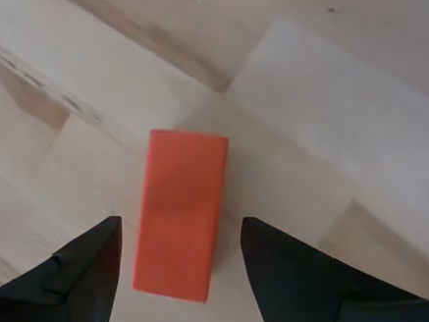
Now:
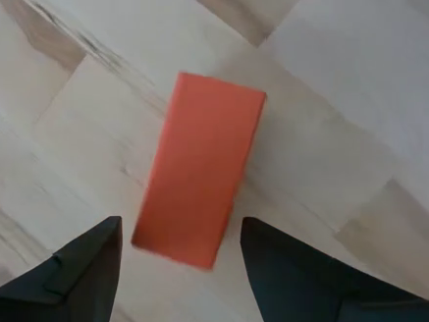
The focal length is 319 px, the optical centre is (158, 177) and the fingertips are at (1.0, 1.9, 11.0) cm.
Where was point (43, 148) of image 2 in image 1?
[37, 200]
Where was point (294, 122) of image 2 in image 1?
[260, 157]
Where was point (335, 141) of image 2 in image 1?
[298, 171]
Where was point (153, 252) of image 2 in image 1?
[150, 292]
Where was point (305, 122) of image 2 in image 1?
[270, 156]
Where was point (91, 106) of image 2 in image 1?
[79, 159]
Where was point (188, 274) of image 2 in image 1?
[181, 310]
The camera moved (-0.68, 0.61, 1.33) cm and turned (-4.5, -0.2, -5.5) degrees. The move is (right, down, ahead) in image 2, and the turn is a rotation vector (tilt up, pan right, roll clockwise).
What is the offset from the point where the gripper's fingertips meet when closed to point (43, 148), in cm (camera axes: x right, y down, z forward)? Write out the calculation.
In image 1: (37, 200)
Lens distortion: small
Without the rotation = (37, 200) rotated by (4.5, 0.2, 5.5) degrees = (38, 163)
Shift in y = 163 − 148 = 15 px
Pixels from centre = 163 − 177 = -14 px
Depth = (focal length × move down − pixels from centre × move ahead) ÷ shift = (319 × 0.61 − (-14) × 1.33) ÷ 15 = (194.59 − (-18.62)) ÷ 15 = 213.21 ÷ 15 = 14.2 cm
Right of the camera = (x − centre x) × depth ÷ focal length = (43 − 158) × 14.2 ÷ 319 = -5.1 cm
Down from the camera = (y − centre y) × depth ÷ focal length = (148 − 177) × 14.2 ÷ 319 = -1.3 cm
Offset = (right, down, depth) − fingertips = (-5.1, -1.3, 14.2) − (1.0, 1.9, 11.0) = (-6.1, -3.2, 3.2) cm
Is that point where the fingertips would close? no
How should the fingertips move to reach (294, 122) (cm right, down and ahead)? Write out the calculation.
In image 1: (260, 157)
Lens distortion: small
Without the rotation = (260, 157) rotated by (4.5, 0.2, 5.5) degrees = (265, 142)
Shift in x = 265 − 294 = -29 px
Pixels from centre = 265 − 158 = 107 px
Depth = (focal length × move right − pixels from centre × move ahead) ÷ shift = (319 × (-0.68) − 107 × 1.33) ÷ (-29) = (-216.92 − 142.31) ÷ (-29) = -359.23 ÷ (-29) = 12.4 cm
Right of the camera = (x − centre x) × depth ÷ focal length = (294 − 158) × 12.4 ÷ 319 = 5.3 cm
Down from the camera = (y − centre y) × depth ÷ focal length = (122 − 177) × 12.4 ÷ 319 = -2.1 cm
Offset = (right, down, depth) − fingertips = (5.3, -2.1, 12.4) − (1.0, 1.9, 11.0) = (4.3, -4.0, 1.4) cm
Is that point where the fingertips would close? no
